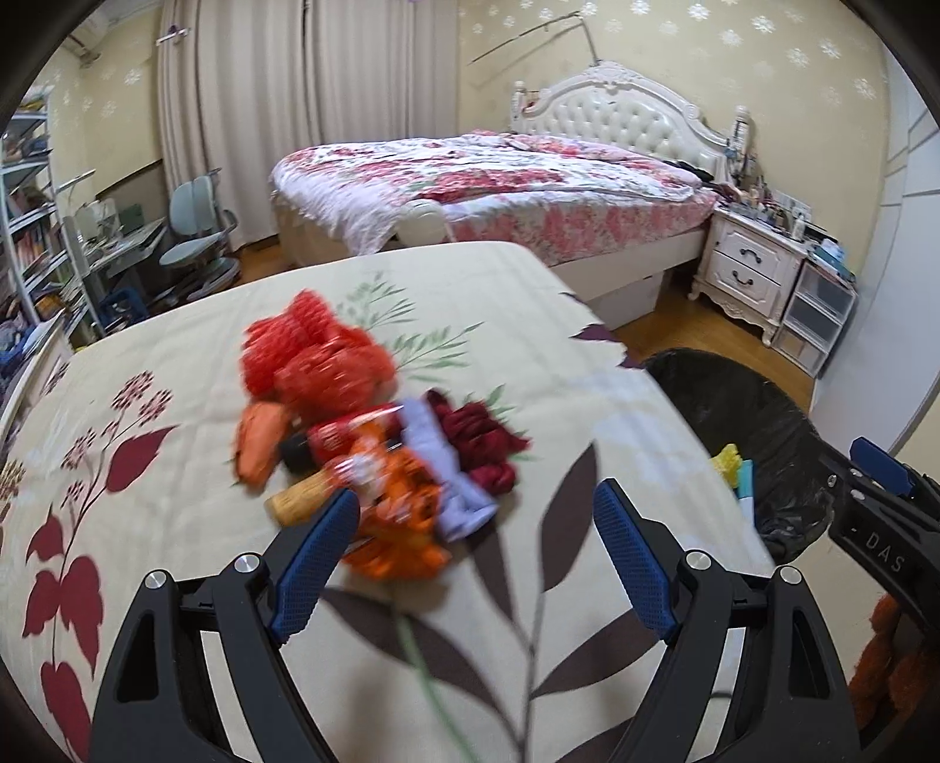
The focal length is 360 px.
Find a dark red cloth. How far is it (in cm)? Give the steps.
Position in the image: (482, 441)
Edges: (426, 399), (515, 472)
Apparent size = √((515 − 426)² + (472 − 399)²) = 115 px
True size ≈ 5.9 cm
Distance = focal length × true size / apparent size = 360 × 5.9 / 115 = 18.5 cm
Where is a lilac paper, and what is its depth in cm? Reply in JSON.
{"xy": [453, 470], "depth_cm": 16.1}
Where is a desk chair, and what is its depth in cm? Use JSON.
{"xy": [194, 235], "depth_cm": 166.8}
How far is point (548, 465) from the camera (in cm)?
18.7
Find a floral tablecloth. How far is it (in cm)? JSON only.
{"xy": [177, 364], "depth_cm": 25.3}
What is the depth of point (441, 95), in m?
2.33
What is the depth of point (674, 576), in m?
0.07
